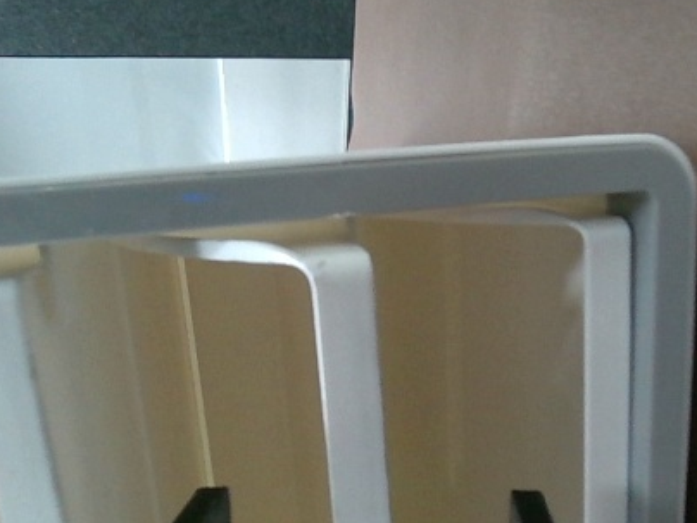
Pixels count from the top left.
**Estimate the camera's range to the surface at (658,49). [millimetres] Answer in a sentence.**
The range from the camera to the surface at (658,49) is 176 millimetres.

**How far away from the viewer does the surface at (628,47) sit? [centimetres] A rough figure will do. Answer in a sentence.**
The surface at (628,47) lies at roughly 19 centimetres from the camera.

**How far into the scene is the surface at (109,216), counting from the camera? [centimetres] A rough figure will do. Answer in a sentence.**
From where the picture was taken, the surface at (109,216) is about 13 centimetres away.

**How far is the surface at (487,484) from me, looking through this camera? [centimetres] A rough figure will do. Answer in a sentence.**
In this image, the depth of the surface at (487,484) is roughly 21 centimetres.

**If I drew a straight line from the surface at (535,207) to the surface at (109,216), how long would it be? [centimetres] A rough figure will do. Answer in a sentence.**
Taking depth into account, the surface at (535,207) and the surface at (109,216) are 9 centimetres apart.

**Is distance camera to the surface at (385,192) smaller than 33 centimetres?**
yes

